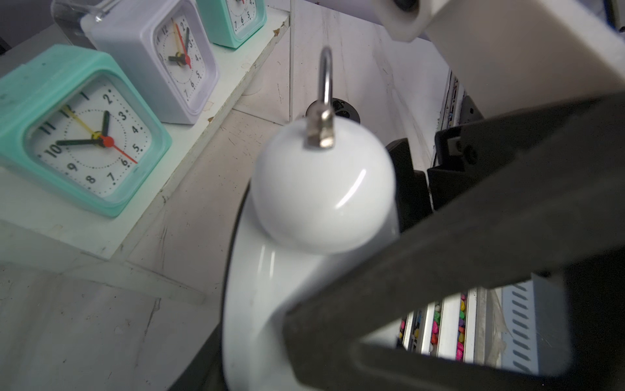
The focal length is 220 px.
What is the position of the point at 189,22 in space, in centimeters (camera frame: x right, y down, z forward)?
(-8.3, -11.1, 15.4)

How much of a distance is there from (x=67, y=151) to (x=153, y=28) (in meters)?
0.074

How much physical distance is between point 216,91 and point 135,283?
145 mm

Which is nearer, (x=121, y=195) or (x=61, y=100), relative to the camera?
(x=61, y=100)

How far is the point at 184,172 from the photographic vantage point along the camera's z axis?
6.23 inches

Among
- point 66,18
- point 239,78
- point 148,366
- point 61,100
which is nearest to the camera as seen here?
point 61,100

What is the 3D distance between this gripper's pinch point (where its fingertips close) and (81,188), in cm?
12.6

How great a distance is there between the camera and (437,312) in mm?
275

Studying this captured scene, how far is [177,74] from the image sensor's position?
151 mm

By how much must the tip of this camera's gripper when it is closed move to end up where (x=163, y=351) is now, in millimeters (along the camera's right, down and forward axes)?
(-155, 109, 140)

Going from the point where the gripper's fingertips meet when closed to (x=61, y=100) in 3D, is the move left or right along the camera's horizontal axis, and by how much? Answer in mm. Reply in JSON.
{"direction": "left", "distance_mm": 105}

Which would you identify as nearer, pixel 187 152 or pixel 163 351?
pixel 187 152

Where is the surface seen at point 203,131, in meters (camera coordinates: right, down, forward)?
(-0.078, -0.044, 0.166)

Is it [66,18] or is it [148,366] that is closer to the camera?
[66,18]

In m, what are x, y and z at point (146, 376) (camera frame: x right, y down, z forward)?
(-0.165, 0.176, 0.225)

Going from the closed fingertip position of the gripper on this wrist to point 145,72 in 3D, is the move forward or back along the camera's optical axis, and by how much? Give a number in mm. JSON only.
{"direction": "forward", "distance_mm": 32}

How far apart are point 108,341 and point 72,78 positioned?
265 millimetres

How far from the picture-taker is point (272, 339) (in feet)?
0.176

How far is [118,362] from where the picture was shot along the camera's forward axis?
22.8cm

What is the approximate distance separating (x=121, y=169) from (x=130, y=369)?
0.220 meters

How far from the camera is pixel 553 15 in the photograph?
0.058 meters

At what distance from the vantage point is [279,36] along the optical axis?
243 mm

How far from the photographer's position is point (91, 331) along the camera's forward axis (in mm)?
238

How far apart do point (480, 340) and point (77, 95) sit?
1.348 ft

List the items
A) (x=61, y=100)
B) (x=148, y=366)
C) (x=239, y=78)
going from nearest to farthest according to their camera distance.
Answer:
(x=61, y=100), (x=239, y=78), (x=148, y=366)

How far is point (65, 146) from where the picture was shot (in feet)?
0.339

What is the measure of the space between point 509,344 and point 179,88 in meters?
0.422
